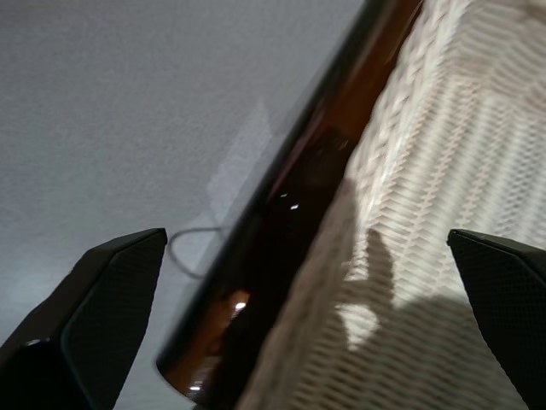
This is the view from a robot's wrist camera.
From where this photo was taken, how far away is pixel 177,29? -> 58.9 centimeters
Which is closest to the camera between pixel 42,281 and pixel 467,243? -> pixel 467,243
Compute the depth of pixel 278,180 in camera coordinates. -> 20.7 centimeters
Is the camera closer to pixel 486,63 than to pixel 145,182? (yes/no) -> yes
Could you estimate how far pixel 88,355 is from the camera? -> 6.7 centimeters
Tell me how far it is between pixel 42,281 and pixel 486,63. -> 59.1 centimeters
